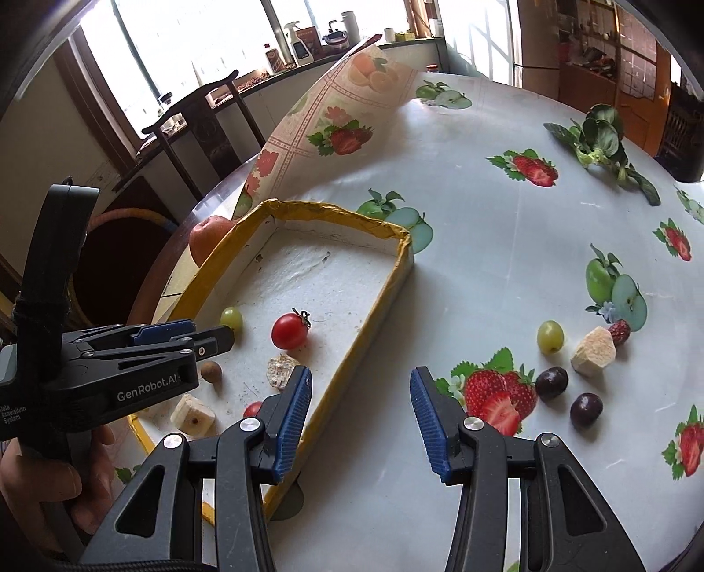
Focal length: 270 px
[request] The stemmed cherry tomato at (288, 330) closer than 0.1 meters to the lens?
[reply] no
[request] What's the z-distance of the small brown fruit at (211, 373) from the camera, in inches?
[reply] 8.7
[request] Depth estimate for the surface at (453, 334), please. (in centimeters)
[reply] 21.1
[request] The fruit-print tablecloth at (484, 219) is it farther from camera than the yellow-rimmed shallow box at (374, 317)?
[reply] yes
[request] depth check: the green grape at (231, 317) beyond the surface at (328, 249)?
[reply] no
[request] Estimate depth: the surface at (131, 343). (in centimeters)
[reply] 13.8
